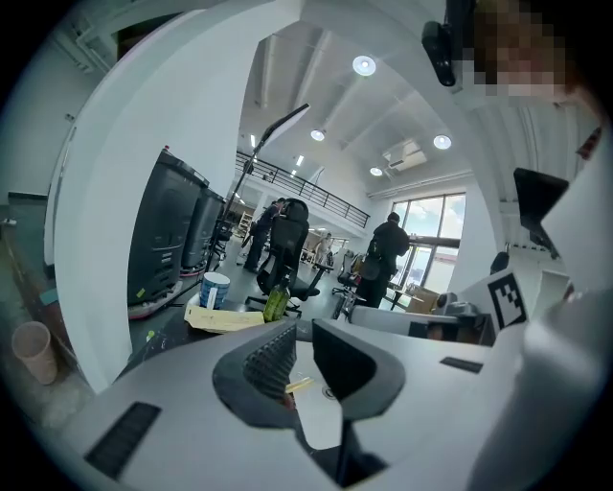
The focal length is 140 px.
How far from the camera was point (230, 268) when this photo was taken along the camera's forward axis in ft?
7.68

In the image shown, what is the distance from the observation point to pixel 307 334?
0.44 metres

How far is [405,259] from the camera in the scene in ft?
15.29

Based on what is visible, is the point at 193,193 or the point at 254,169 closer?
the point at 193,193

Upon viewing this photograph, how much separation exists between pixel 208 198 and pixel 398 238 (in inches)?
91.45

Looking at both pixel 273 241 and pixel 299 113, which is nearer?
pixel 299 113

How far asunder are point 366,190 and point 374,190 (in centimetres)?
42.4

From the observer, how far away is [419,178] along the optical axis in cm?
396.3

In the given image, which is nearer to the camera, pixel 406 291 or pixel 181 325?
pixel 181 325

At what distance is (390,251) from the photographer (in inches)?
66.77

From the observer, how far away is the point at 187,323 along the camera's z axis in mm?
252

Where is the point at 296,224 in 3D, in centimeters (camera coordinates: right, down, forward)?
(-7.0, -17.3, 109.5)

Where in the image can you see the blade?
[299,385]

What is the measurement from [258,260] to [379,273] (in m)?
2.09

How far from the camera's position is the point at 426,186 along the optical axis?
3970 millimetres

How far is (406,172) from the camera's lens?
450.8 cm

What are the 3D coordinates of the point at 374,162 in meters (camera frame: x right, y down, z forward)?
(2.920, -3.578, 5.231)

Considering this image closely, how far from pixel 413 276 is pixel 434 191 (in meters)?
3.01
